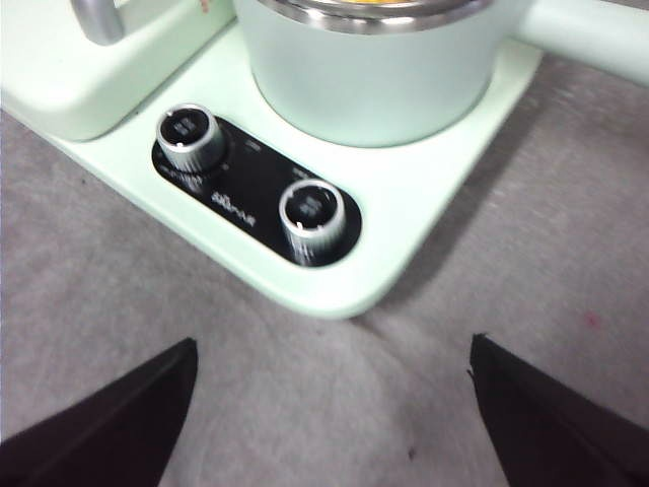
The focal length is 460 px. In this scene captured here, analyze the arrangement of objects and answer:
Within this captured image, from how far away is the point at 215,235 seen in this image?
0.801ft

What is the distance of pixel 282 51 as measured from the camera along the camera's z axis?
0.741 ft

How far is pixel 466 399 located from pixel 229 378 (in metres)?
0.136

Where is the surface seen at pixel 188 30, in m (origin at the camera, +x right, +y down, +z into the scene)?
(-0.090, -0.131, 0.286)

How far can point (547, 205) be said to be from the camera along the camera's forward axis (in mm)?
311

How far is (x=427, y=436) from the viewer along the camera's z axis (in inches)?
9.85

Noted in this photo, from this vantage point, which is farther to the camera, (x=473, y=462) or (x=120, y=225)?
(x=120, y=225)

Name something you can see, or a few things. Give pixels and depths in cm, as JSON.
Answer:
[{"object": "steamer", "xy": [365, 82], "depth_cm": 22.1}]

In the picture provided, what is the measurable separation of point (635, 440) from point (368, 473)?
0.642 feet

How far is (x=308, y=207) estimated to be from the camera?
22.9 cm

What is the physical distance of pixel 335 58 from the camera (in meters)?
0.211

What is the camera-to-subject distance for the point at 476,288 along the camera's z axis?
28.7cm

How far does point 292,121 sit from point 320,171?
3.8cm

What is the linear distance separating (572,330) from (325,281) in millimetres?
156

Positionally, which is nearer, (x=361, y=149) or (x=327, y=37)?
(x=327, y=37)

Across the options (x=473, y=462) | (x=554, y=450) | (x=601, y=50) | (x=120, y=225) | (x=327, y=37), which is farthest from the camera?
(x=120, y=225)

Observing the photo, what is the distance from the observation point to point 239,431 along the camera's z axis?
25.4 centimetres

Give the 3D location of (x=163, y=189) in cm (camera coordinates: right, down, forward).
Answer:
(-9.5, -3.0, 25.7)
